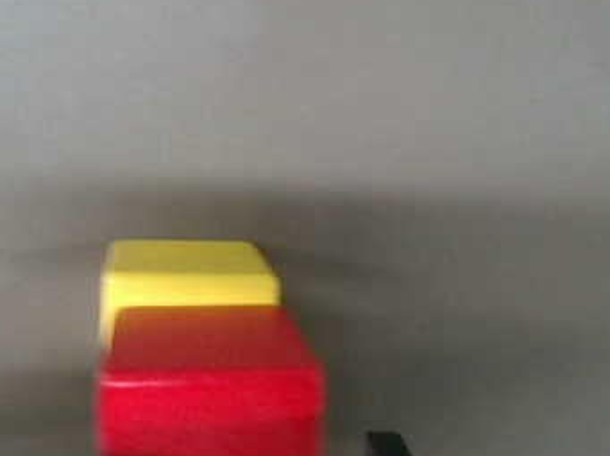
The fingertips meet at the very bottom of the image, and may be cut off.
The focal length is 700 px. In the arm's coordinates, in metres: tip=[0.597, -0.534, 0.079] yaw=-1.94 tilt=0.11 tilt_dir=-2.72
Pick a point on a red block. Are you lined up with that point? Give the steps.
Red block: pixel (210, 392)
Going straight down, the gripper lands at: (162, 446)
Error right in the image ≈ 0.010 m
Error up in the image ≈ 0.018 m
Image right, in the arm's axes = (cos(yaw), sin(yaw)) = (cos(-1.94), sin(-1.94)) = (-0.361, -0.933)
Image up, in the arm's axes = (-sin(yaw), cos(yaw)) = (0.933, -0.361)
Move = error right × image right + error up × image up = 0.010 × (-0.361, -0.933) + 0.018 × (0.933, -0.361) = (0.013, -0.016) m
Target = tip + move = (0.597, -0.534) + (0.013, -0.016) = (0.610, -0.550) m
Distance to move = √(0.013² + (-0.016)²) = 0.021 m
Lined up (within 0.02 m)? 0.021 ≥ 0.02, so no
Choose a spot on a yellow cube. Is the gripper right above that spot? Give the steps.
Yellow cube: pixel (147, 270)
Going straight down, the gripper lands at: (162, 446)
Error right in the image ≈ -0.003 m
Error up in the image ≈ 0.030 m
Image right, in the arm's axes = (cos(yaw), sin(yaw)) = (cos(-1.94), sin(-1.94)) = (-0.361, -0.933)
Image up, in the arm's axes = (-sin(yaw), cos(yaw)) = (0.933, -0.361)
Move = error right × image right + error up × image up = -0.003 × (-0.361, -0.933) + 0.030 × (0.933, -0.361) = (0.029, -0.008) m
Target = tip + move = (0.597, -0.534) + (0.029, -0.008) = (0.626, -0.542) m
Distance to move = √(0.029² + (-0.008)²) = 0.030 m
Lined up (within 0.02 m)? 0.030 ≥ 0.02, so no
